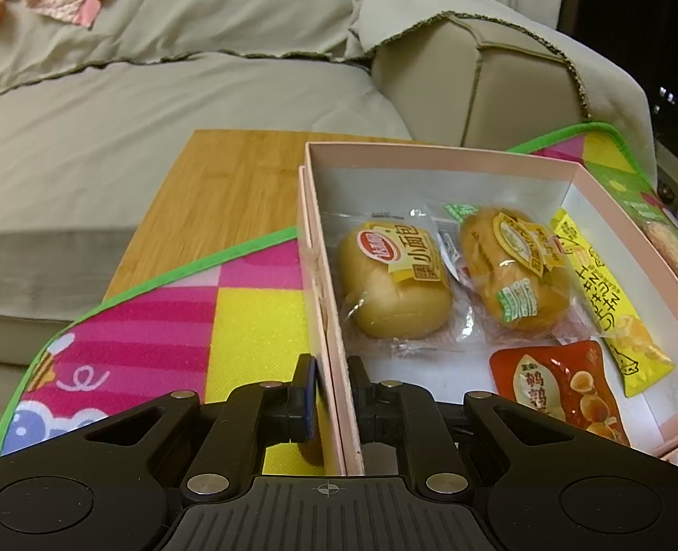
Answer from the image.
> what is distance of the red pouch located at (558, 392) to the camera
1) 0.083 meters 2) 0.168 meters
2
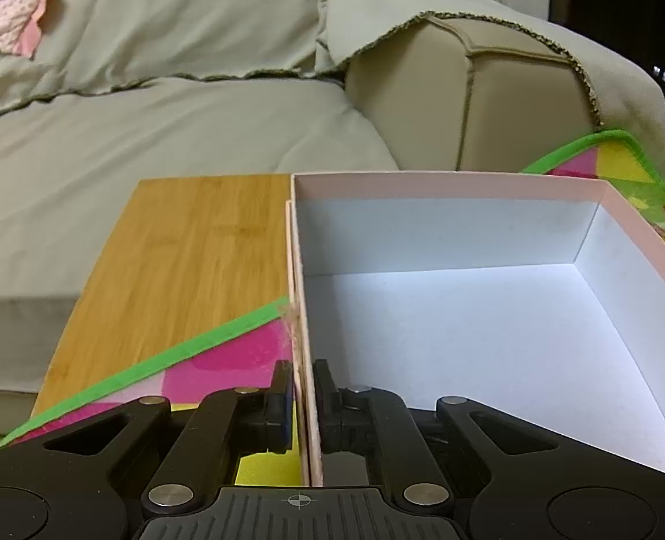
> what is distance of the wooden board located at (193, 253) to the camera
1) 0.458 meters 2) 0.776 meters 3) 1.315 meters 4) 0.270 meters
4
